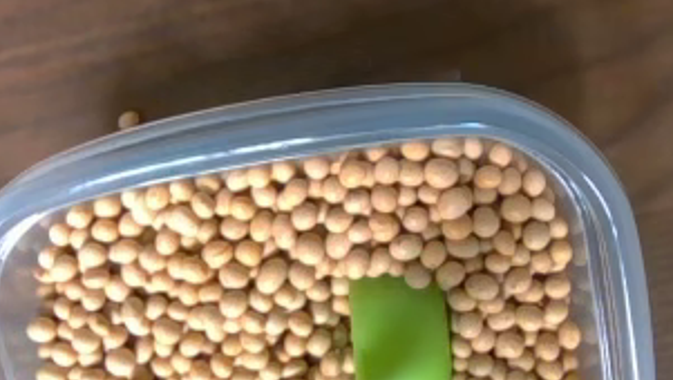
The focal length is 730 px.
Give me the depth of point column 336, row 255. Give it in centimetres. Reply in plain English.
Relative to the camera, point column 336, row 255 sits at a depth of 17.3 centimetres.
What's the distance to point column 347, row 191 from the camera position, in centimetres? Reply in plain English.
The camera is separated from point column 347, row 191 by 16.8 centimetres.
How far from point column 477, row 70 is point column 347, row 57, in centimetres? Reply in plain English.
In the real scene, point column 347, row 57 and point column 477, row 70 are separated by 3.9 centimetres, point to point.
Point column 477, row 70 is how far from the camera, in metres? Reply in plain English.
Along the camera's viewing axis, point column 477, row 70 is 0.218 metres out.
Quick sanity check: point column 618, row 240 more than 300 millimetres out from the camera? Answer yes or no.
no
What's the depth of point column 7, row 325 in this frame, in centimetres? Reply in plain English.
In camera coordinates, point column 7, row 325 has a depth of 17.8 centimetres.
